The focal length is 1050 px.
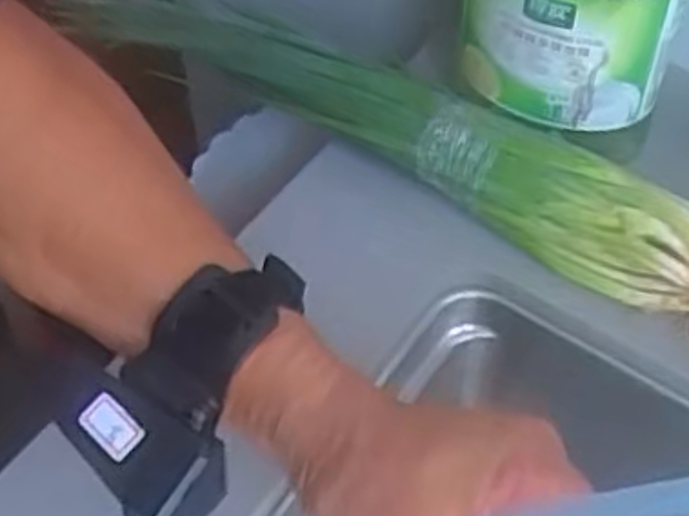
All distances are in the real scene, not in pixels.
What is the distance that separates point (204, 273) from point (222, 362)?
35mm

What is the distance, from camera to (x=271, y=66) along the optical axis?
0.629 m

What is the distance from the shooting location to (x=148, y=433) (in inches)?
15.59

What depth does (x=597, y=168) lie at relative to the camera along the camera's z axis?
1.836 feet

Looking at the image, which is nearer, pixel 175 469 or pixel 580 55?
pixel 175 469

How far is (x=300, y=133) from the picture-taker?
744 mm

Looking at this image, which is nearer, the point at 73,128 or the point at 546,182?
the point at 73,128

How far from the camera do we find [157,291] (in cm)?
41.5

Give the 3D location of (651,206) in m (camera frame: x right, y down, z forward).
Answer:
(0.163, -0.027, 0.543)

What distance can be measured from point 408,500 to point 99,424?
4.73 inches

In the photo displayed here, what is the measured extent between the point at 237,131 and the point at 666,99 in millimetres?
306

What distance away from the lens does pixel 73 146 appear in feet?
1.340

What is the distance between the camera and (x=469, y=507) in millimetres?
355

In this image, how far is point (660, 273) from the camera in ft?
1.779

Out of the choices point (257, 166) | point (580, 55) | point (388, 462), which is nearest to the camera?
point (388, 462)

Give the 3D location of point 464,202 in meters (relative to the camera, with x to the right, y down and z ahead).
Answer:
(0.068, -0.031, 0.587)

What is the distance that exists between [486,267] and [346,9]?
0.325 m

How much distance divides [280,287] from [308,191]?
22.3 cm

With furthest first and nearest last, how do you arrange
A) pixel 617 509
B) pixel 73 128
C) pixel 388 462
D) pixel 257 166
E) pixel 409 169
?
pixel 257 166, pixel 409 169, pixel 73 128, pixel 388 462, pixel 617 509

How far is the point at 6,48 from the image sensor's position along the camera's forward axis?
0.414 meters

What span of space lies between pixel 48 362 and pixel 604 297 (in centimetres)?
111.0

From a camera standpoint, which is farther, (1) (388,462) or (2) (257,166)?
(2) (257,166)

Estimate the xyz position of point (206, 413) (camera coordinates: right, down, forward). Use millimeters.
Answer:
(-51, 57, 406)
